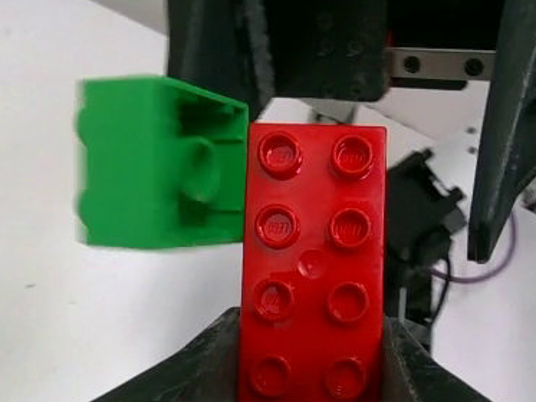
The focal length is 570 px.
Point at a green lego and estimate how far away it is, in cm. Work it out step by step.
Location: (164, 151)
Opposite edges: (162, 76), (162, 247)
Size in the image = 247 − 76 = 171 px
Physical size ≈ 3.2 cm
Depth = focal length × physical size ÷ size in the image = 570 × 3.2 ÷ 171 = 10.7 cm
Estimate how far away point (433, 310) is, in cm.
61.5
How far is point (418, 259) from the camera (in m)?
0.501
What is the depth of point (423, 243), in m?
0.490
